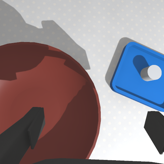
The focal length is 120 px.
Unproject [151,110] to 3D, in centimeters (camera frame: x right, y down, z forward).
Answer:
(11.3, 4.6, 19.9)

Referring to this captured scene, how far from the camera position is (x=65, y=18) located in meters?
0.203

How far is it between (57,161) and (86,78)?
0.108 metres

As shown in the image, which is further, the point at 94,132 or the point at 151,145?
the point at 151,145

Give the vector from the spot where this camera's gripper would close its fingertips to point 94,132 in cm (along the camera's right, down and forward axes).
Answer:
(0.3, 2.6, 2.6)

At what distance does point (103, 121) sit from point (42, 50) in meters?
0.136

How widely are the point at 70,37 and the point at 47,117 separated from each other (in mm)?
130

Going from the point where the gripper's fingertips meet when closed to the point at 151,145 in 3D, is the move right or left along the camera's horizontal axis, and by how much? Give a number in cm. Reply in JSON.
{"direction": "right", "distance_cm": 9.8}

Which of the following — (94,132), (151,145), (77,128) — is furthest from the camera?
(151,145)

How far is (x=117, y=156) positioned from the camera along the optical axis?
0.612 feet

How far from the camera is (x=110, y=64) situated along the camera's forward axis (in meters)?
0.201

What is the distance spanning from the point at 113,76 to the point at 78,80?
0.194ft

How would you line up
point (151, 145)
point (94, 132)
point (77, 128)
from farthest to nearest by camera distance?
point (151, 145)
point (77, 128)
point (94, 132)

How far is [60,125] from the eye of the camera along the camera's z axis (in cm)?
18.0

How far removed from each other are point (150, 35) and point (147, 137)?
6.73 inches

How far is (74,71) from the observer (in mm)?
165

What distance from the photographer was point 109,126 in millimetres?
190

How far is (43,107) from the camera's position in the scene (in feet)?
0.594

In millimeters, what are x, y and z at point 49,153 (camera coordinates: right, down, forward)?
(-44, 97, 168)

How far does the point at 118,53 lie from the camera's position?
204 mm

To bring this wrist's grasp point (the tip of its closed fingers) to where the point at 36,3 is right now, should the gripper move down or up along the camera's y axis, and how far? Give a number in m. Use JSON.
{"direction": "up", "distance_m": 0.163}

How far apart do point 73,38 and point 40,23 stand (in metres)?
0.057

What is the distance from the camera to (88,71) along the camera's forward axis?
0.196 meters

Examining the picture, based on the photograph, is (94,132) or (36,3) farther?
(36,3)

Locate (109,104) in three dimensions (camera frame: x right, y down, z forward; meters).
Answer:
(0.043, 0.035, 0.194)

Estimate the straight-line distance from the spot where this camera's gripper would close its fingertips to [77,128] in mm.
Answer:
61
